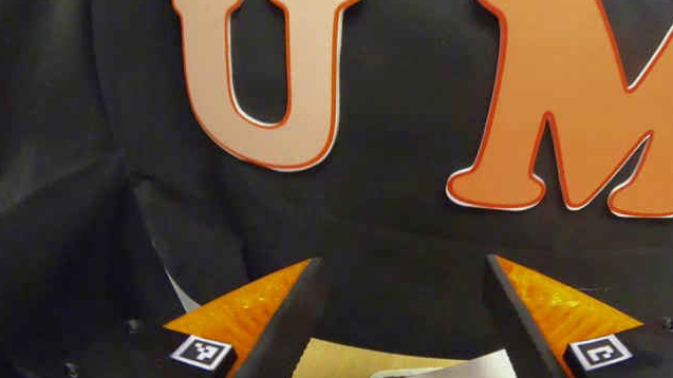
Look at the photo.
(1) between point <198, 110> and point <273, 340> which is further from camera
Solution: I think point <198, 110>.
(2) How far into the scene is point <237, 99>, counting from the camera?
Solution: I'd estimate 46.5 cm.
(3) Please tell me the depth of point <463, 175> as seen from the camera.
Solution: Around 36.8 cm.
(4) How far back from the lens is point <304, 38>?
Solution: Approximately 36.5 cm.
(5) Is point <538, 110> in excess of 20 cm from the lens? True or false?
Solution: True
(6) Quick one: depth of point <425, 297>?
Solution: 49.3 cm or so.
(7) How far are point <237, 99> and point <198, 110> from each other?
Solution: My estimate is 10.1 cm.
